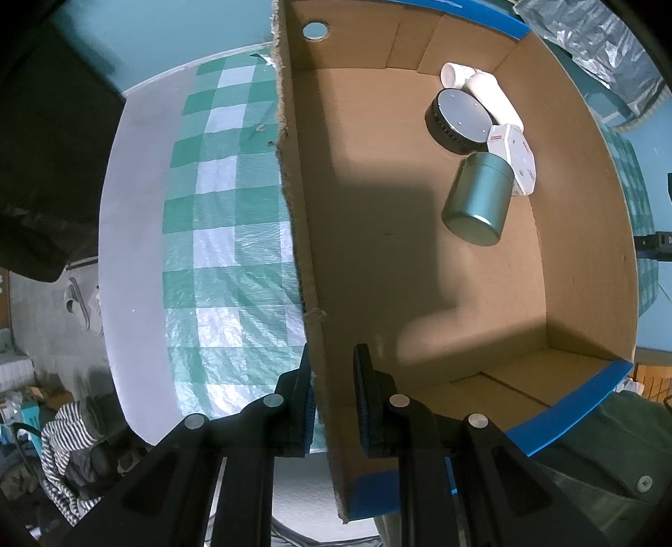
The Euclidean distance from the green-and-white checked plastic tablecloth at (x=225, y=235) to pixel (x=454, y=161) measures 0.20 metres.
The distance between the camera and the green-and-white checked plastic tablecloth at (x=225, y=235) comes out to 0.18 metres.
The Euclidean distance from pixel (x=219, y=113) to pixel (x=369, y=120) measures 0.13 metres.
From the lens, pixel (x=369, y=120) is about 0.19 metres away.
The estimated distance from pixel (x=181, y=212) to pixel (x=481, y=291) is 0.25 metres.
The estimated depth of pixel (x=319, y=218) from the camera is 0.18 metres.
